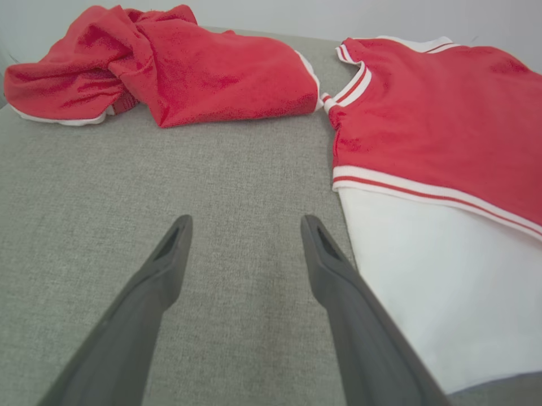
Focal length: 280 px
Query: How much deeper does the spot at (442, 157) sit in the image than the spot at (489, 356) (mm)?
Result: 61
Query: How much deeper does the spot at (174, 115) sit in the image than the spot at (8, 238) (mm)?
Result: 59
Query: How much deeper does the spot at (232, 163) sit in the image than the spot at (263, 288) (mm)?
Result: 38
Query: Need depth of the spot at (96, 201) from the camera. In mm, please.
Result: 160
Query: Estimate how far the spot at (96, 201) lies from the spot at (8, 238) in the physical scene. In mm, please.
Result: 52
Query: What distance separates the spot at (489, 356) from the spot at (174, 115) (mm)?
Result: 237
